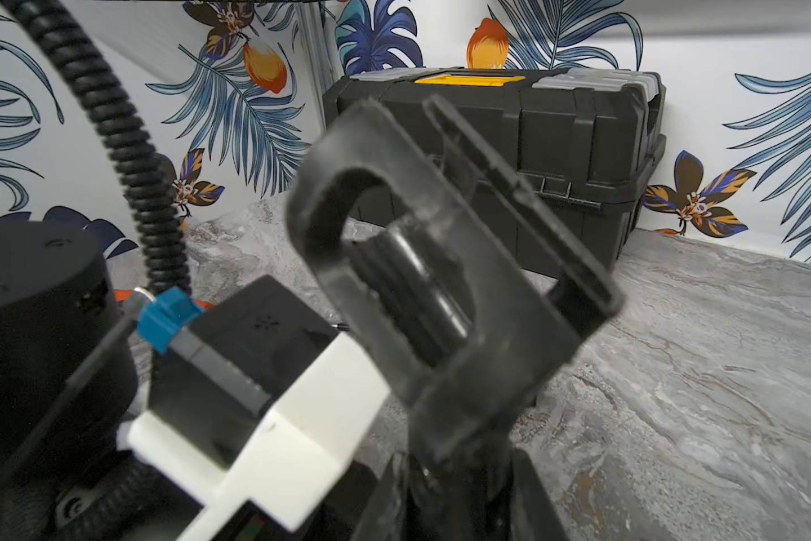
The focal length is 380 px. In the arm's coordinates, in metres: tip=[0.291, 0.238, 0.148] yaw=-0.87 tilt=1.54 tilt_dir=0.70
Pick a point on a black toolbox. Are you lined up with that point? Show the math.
Black toolbox: pixel (571, 122)
Going straight down, the gripper lands at: (465, 473)
Offset right in the picture ≈ 0.097 m
Offset up in the picture ≈ 0.294 m
Picture right, in the arm's axes = (cos(yaw), sin(yaw)) = (cos(-0.87), sin(-0.87)) = (0.645, -0.764)
Picture up, in the arm's axes = (-sin(yaw), cos(yaw)) = (0.764, 0.645)
Move = offset right · picture right + offset up · picture up = 0.097 · (0.645, -0.764) + 0.294 · (0.764, 0.645) = (0.287, 0.116) m
Target = tip + move = (0.291, 0.238) + (0.287, 0.116) = (0.578, 0.354) m
Distance to move = √(0.287² + 0.116²) = 0.310 m
Lined up (within 0.02 m)? 0.310 ≥ 0.02, so no
